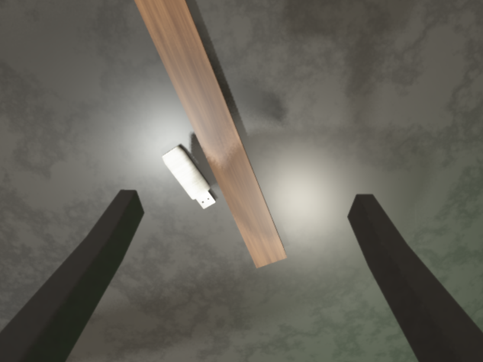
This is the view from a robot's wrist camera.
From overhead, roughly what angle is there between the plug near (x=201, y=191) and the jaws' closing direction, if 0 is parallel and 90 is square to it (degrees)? 57
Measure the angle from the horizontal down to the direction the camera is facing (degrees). 71
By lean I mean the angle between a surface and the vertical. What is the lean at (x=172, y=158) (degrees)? 86
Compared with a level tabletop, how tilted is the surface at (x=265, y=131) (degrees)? 0
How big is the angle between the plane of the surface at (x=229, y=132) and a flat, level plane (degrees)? 0
